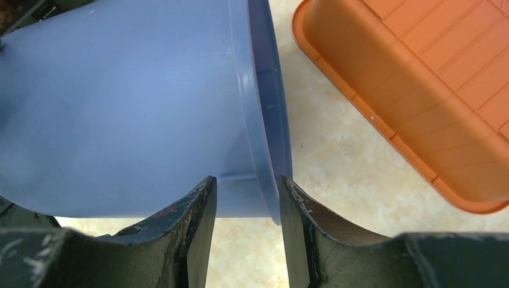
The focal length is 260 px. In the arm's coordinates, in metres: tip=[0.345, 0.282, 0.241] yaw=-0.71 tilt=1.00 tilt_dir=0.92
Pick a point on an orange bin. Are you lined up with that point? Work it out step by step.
Orange bin: pixel (410, 54)
Where the gripper would land if lowered straight down: (248, 181)
Gap right in the picture ~ 0.152 m
Gap up in the picture ~ 0.127 m
Picture right, in the arm's axes = (cos(yaw), sin(yaw)) = (cos(-0.71), sin(-0.71)) = (0.758, -0.652)
Picture up, in the arm's axes = (-sin(yaw), cos(yaw)) = (0.652, 0.758)
Move = gap right * picture right + gap up * picture up = 0.152 * (0.758, -0.652) + 0.127 * (0.652, 0.758) = (0.198, -0.003) m
Goal = tip + move = (0.345, 0.282) + (0.198, -0.003) = (0.543, 0.279) m
Distance to move = sqrt(0.198**2 + (-0.003)**2) = 0.198 m
Lined up (within 0.02 m)? 0.198 >= 0.02, so no
